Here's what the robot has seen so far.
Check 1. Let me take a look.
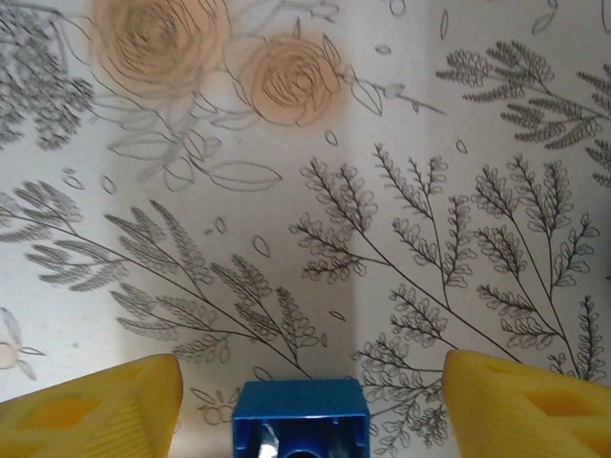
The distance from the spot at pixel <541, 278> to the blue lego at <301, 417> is 7.8cm.
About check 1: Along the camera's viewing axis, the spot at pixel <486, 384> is 7.3cm out.
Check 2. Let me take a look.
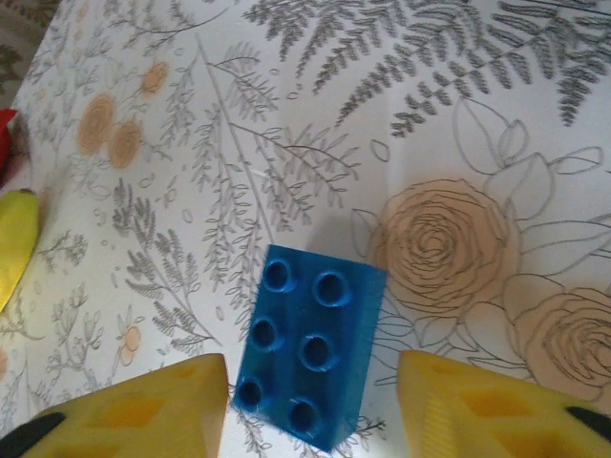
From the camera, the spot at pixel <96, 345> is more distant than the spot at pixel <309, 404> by 9.1cm.
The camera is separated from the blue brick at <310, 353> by 9.3cm.
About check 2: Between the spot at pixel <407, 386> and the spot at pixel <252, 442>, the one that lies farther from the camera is the spot at pixel <252, 442>.
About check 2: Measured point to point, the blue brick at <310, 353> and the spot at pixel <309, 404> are 1.2cm apart.
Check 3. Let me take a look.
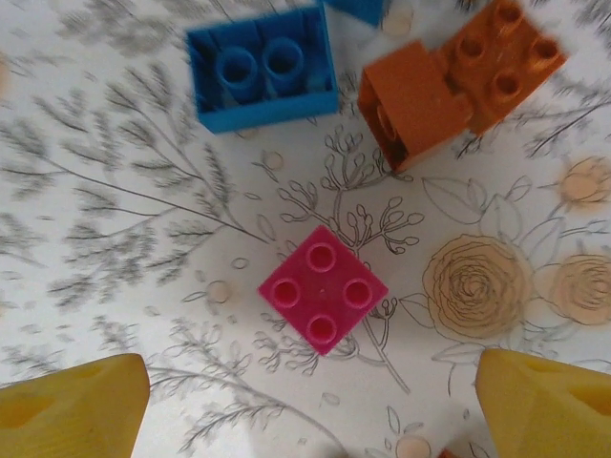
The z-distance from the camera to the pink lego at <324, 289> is 12.1cm.
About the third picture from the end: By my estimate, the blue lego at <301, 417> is 8.3cm from the camera.
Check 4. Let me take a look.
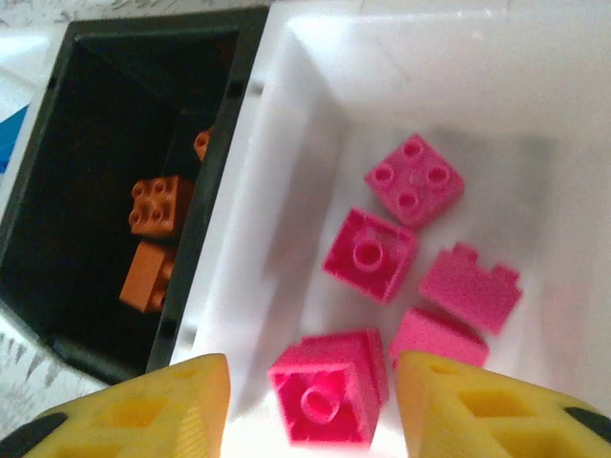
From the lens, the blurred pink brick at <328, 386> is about 12.9cm away.
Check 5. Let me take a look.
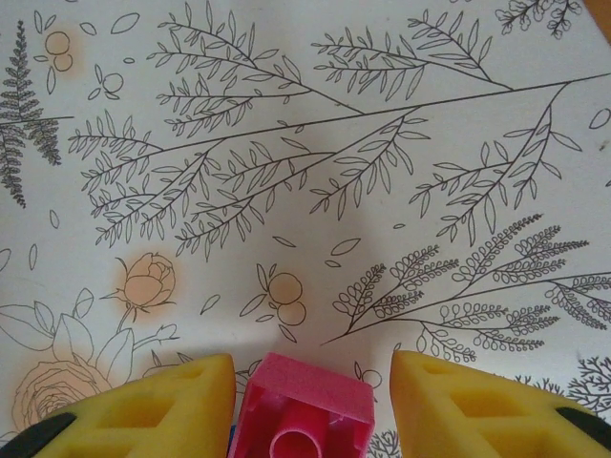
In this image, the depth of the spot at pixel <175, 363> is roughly 11.9cm.
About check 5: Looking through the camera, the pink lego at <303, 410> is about 9.1cm away.
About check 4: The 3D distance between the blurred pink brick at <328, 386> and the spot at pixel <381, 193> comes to 8.3cm.
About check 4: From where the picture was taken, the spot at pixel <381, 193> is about 16.5cm away.
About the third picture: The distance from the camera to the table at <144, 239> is 14.7cm.
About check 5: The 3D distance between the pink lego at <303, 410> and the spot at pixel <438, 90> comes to 9.3cm.
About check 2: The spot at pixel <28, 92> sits 29.5cm from the camera.
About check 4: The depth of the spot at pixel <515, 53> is 11.8cm.
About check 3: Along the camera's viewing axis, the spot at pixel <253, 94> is 13.1cm out.
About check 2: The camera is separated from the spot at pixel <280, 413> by 9.4cm.
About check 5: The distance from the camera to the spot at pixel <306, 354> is 11.2cm.
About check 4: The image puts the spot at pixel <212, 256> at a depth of 12.7cm.
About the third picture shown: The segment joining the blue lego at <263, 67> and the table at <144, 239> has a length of 8.0cm.
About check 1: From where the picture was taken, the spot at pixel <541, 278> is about 10.7cm away.
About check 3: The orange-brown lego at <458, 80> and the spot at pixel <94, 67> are 14.0cm apart.
